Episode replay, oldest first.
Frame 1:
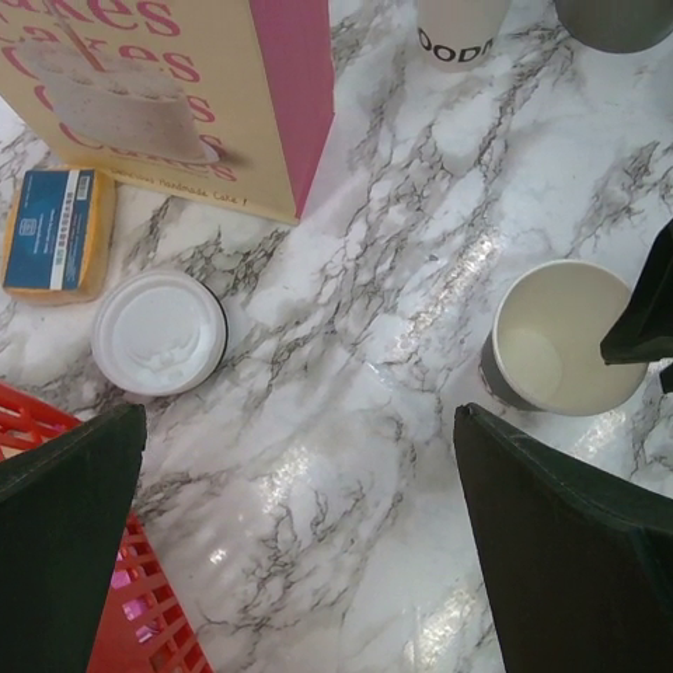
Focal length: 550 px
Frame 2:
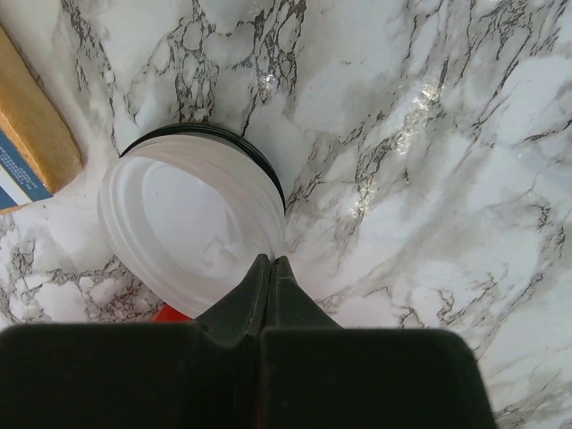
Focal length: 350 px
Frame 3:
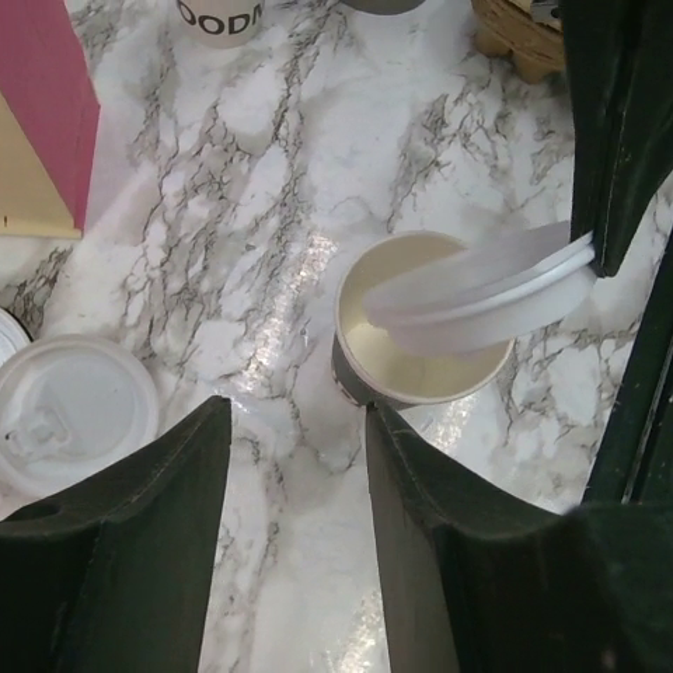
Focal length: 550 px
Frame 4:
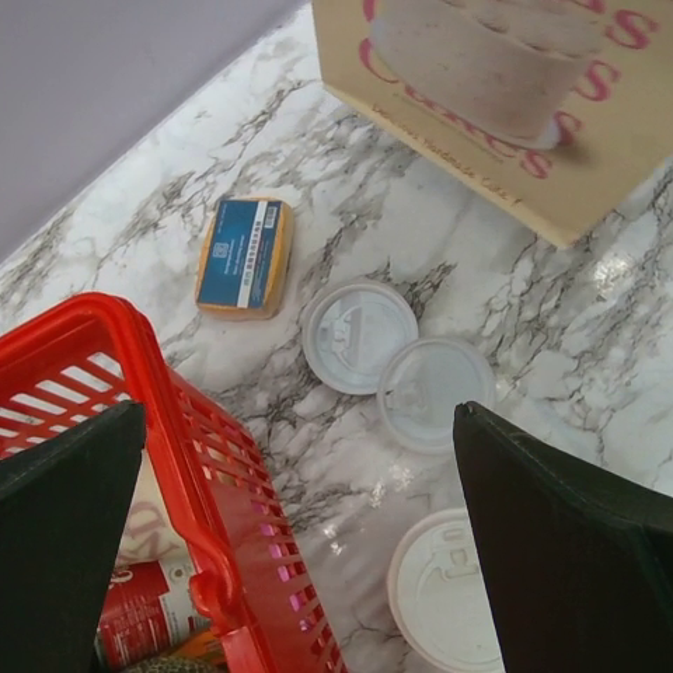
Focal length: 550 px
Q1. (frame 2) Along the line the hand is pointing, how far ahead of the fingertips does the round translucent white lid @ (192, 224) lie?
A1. About 26 mm.

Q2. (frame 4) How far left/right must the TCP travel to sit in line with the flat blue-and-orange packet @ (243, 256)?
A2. That's 61 mm left.

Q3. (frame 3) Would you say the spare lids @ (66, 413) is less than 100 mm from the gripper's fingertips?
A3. no

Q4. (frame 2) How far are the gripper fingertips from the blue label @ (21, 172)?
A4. approx 131 mm

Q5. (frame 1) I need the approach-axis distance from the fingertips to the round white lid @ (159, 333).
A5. Estimated 181 mm.

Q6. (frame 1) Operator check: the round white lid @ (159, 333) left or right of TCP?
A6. I'd say left.

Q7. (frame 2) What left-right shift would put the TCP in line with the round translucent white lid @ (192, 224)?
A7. Should be 40 mm left.

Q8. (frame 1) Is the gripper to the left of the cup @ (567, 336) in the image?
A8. yes

